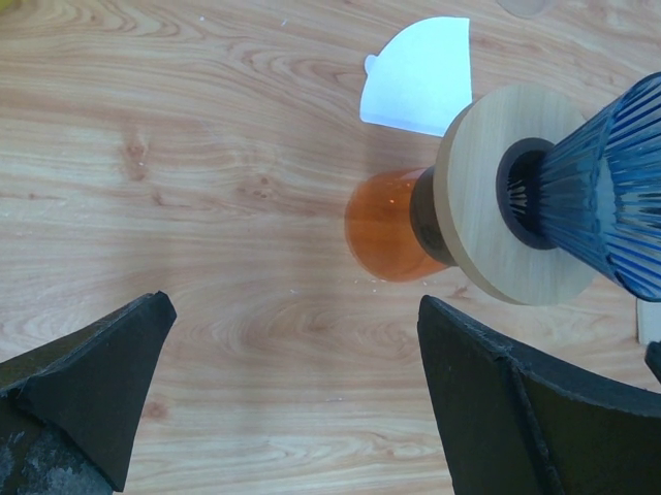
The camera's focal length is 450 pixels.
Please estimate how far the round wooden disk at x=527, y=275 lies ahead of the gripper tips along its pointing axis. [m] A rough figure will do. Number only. 0.05
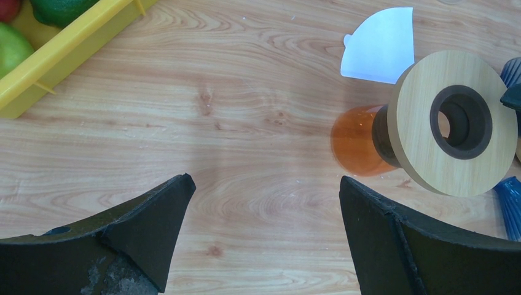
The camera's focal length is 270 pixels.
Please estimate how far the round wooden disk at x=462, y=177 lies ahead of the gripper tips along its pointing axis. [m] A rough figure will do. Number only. 0.03
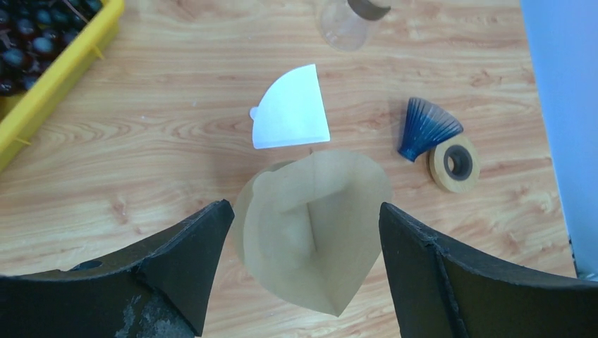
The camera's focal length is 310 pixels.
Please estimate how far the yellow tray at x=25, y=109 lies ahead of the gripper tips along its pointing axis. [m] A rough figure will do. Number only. 0.14
